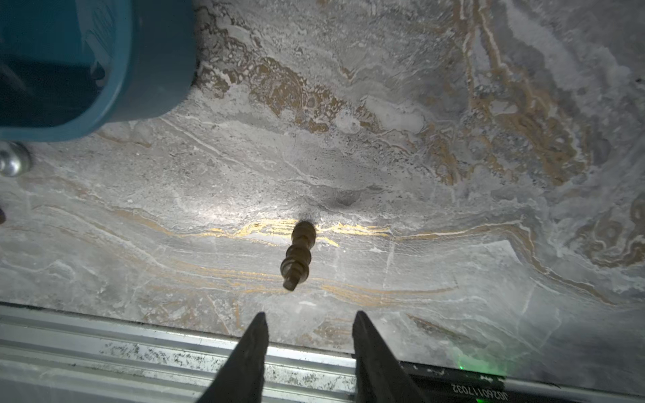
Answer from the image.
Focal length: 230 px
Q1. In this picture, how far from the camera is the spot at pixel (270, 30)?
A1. The camera is 13.6 cm from the spot at pixel (270, 30).

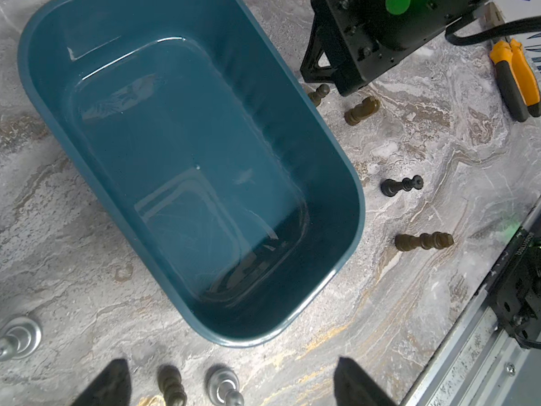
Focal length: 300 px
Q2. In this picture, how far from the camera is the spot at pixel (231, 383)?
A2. The camera is 22.7 cm from the spot at pixel (231, 383).

